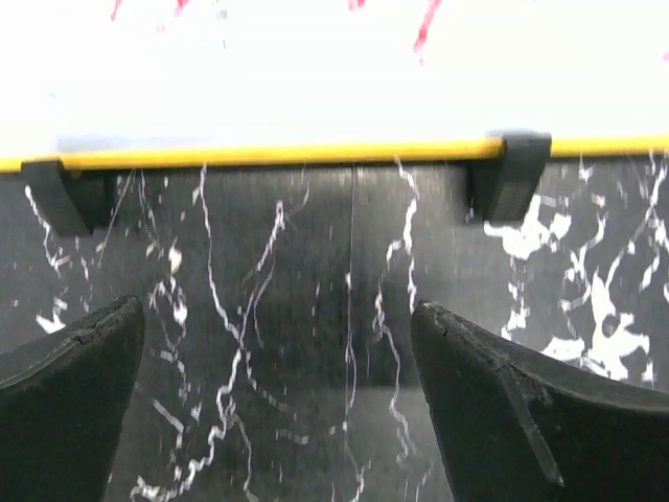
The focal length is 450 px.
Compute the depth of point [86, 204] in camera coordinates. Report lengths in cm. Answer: 16.5 cm
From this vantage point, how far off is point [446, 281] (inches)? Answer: 6.9 in
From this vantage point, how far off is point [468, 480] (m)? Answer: 0.109 m
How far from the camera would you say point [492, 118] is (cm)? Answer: 14.5 cm
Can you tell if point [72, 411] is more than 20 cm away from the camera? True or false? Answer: false
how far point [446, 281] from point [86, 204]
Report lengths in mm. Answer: 141 mm
